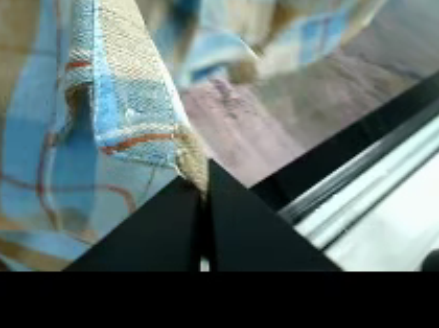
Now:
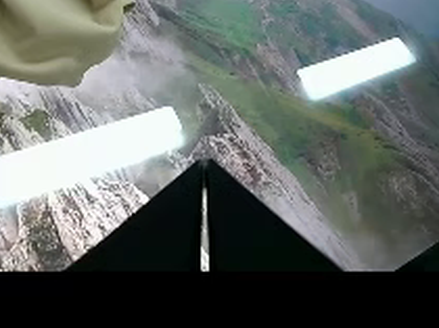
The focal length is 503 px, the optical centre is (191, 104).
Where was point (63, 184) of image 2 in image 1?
out of view
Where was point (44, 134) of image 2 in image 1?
out of view
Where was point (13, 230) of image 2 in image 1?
out of view
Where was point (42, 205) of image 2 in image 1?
out of view
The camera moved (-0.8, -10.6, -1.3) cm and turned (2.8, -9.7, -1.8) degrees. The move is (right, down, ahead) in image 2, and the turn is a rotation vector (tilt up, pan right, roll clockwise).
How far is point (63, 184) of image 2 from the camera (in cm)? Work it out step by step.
In image 1: out of view, so can't triangulate
Estimated depth: about 51.1 cm
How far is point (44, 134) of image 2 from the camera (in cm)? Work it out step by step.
In image 1: out of view, so can't triangulate
Estimated depth: about 53.4 cm
